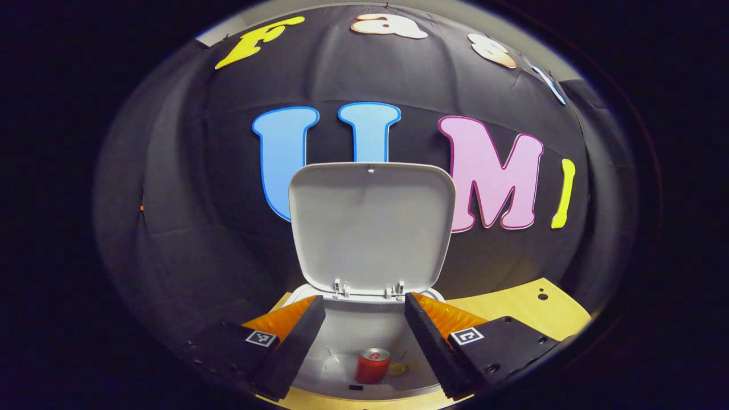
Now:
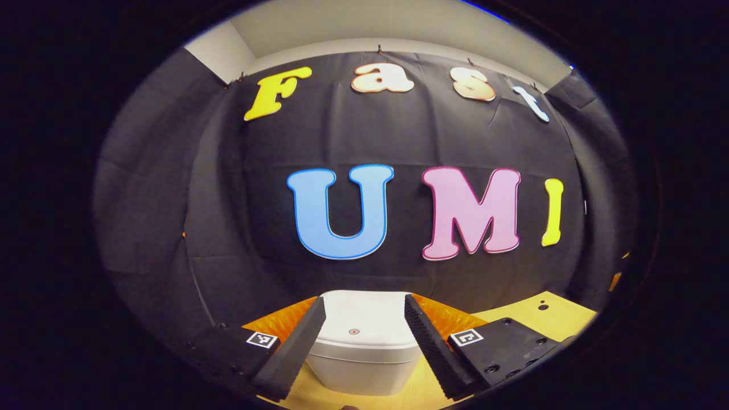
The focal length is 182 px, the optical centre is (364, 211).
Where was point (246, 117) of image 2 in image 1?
[217, 66]
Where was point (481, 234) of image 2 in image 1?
[500, 205]
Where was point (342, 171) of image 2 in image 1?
[328, 108]
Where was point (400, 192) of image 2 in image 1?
[407, 143]
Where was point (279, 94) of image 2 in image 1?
[261, 40]
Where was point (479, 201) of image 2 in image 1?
[503, 165]
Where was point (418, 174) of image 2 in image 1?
[432, 121]
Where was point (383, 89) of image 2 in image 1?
[390, 33]
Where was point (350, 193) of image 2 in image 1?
[338, 137]
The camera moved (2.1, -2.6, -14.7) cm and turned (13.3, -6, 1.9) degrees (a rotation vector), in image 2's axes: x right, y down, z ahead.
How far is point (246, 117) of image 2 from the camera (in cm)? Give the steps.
Match in image 1: (217, 66)
Lens distortion: too large to triangulate
Depth ~ 56.3 cm
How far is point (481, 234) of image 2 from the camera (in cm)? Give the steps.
Match in image 1: (500, 205)
Lens distortion: too large to triangulate
Depth ~ 48.6 cm
